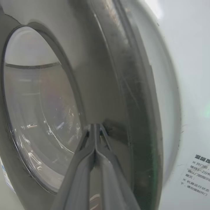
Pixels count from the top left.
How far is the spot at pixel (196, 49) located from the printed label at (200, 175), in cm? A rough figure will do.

12

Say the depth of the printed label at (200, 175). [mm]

154

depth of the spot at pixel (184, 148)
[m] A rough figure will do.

0.16

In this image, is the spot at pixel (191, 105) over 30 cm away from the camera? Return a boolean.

False

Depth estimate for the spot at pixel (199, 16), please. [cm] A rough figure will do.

12

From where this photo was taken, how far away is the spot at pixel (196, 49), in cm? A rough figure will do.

13

